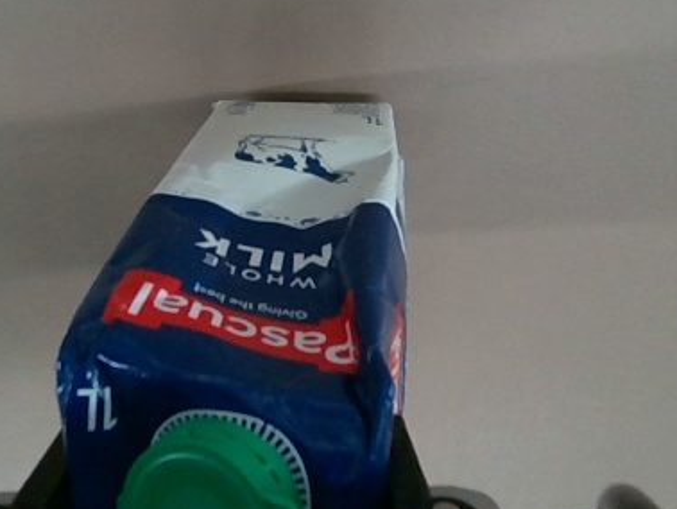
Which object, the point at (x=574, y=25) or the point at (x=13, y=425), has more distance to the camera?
the point at (x=13, y=425)

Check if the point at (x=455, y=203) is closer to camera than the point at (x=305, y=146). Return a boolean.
false

